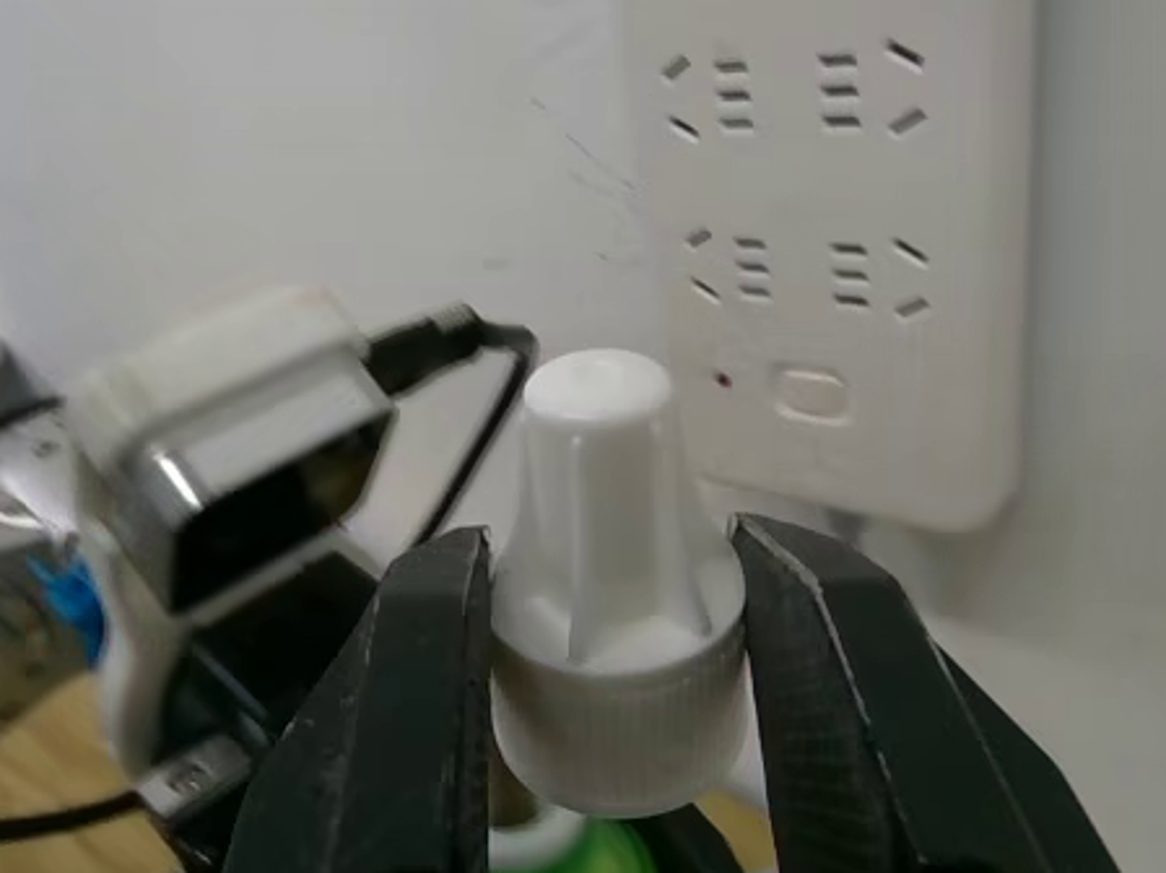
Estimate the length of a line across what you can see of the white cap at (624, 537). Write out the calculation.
Actual size ≈ 4.6 cm
Endpoints: (624, 349), (624, 817)
Apparent size = 817 − 349 = 468 px
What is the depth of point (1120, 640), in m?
0.264
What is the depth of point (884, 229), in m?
0.225
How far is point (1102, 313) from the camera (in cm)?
22.5
